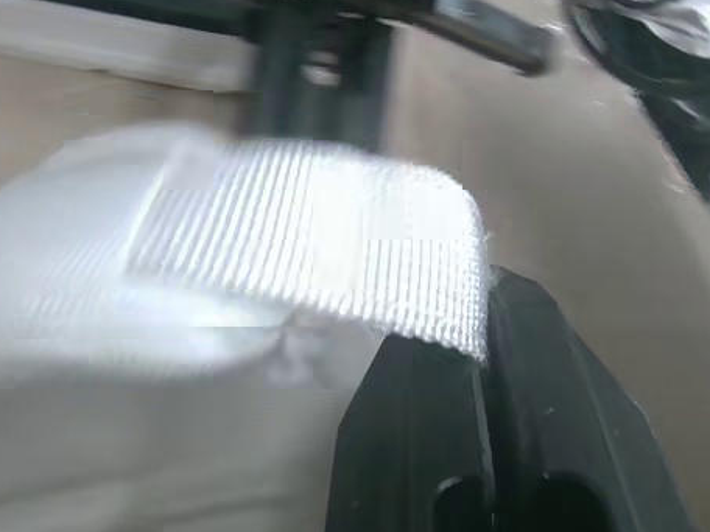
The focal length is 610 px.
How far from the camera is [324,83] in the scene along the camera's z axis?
0.495ft

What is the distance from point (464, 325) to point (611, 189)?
23.8cm

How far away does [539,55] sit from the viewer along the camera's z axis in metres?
0.166

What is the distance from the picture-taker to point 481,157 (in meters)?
0.268

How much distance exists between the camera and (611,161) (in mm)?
293

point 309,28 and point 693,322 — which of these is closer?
point 309,28

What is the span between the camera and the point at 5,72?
21.8 cm

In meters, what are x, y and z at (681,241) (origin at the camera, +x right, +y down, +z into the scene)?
(0.147, -0.011, 0.262)

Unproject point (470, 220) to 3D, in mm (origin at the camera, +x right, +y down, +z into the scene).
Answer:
(15, -6, 79)

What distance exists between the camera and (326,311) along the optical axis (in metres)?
0.072

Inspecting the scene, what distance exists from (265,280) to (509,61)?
0.410 feet

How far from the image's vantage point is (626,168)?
0.960ft

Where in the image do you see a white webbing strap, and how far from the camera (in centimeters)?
(304, 226), 7.2 centimeters

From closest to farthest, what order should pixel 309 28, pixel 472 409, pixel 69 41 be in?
pixel 472 409 → pixel 309 28 → pixel 69 41

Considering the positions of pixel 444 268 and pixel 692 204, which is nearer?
pixel 444 268

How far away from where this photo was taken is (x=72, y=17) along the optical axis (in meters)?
0.213

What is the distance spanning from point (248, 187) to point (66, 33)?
0.585 feet

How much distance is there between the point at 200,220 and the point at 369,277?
0.068ft
